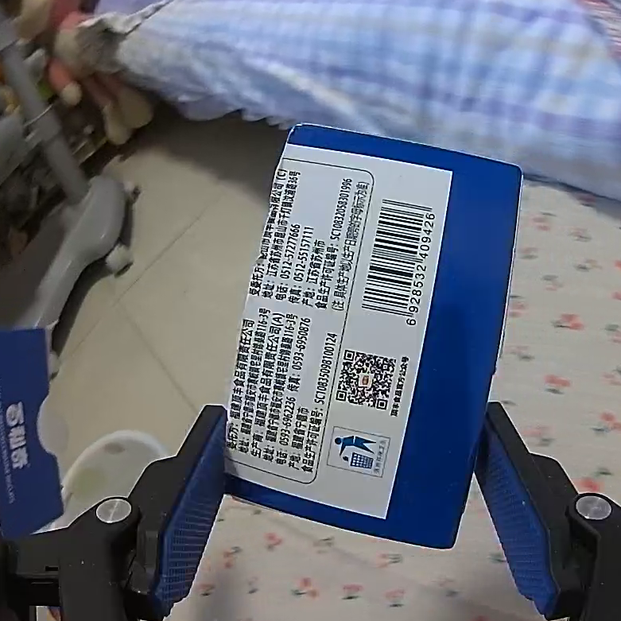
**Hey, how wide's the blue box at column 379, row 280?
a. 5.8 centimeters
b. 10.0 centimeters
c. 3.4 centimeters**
a. 5.8 centimeters

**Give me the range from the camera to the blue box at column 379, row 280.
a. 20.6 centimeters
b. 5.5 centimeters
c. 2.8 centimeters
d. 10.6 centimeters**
d. 10.6 centimeters

